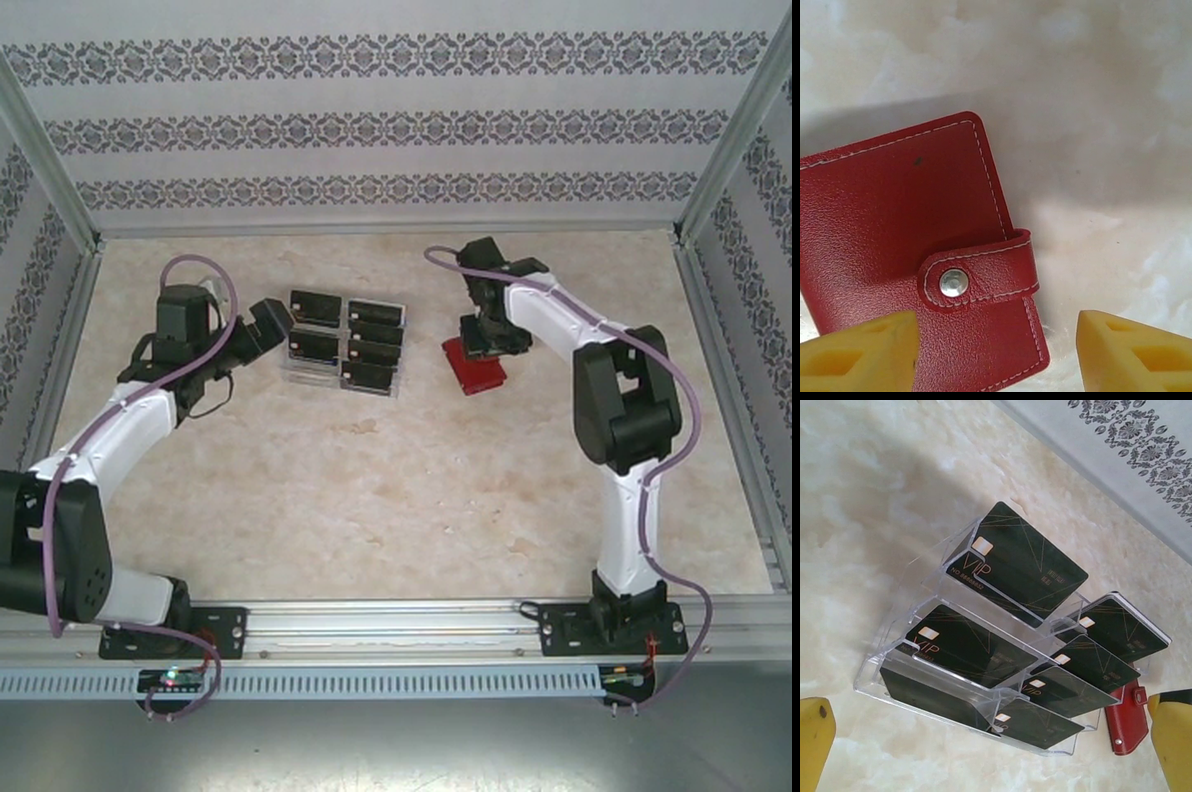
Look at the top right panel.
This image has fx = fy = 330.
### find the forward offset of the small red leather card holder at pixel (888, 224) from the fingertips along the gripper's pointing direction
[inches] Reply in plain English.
Measured along the approach axis, the fingertips are short of the small red leather card holder at pixel (888, 224) by 1 inch.

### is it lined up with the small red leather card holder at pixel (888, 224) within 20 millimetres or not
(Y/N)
N.

